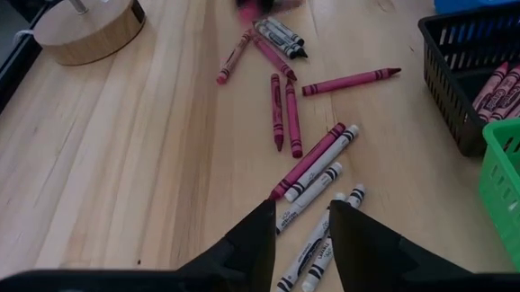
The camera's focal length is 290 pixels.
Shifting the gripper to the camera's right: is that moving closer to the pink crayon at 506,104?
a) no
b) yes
b)
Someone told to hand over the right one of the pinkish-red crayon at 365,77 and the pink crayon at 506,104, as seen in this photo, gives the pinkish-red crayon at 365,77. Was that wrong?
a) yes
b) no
a)
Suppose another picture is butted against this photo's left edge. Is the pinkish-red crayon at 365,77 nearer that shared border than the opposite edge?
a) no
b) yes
a)
